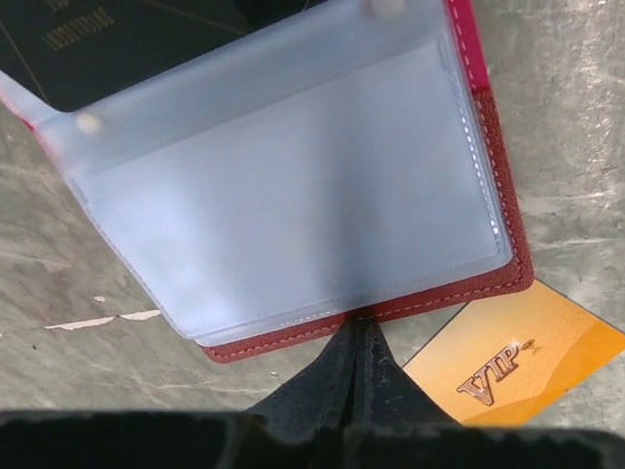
Pushing it toward the image centre, which direction does the orange-gold card near x=521, y=344 go: right or left?
left
From which side should air be blown at the orange-gold card near x=521, y=344 to move it toward the photo's middle, left or right?
right
